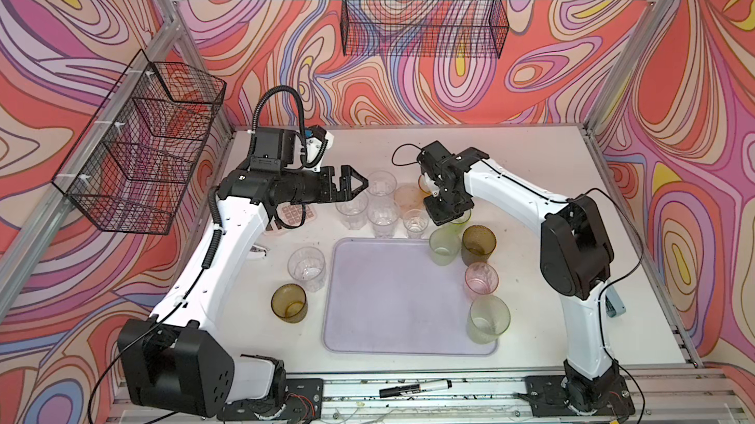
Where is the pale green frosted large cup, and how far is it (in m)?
(489, 316), 0.837 m
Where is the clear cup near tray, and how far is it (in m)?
(307, 265), 0.916 m
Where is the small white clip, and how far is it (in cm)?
(258, 253), 93.6 cm
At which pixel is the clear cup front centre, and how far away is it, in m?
(383, 213), 1.005 m
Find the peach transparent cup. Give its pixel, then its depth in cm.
(407, 197), 100.6 cm
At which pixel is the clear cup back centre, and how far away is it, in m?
(381, 184), 1.048 m
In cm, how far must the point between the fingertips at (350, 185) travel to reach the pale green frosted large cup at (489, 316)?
42.2
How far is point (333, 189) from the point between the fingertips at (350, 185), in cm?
10.1
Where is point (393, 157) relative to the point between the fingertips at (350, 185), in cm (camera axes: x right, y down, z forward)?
8.9, -5.9, 3.4
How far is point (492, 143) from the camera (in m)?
1.193
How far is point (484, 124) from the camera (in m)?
1.264
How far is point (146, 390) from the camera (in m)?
0.421
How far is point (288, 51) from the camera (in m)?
1.063
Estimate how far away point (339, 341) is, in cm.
82.4
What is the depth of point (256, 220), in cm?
52.3
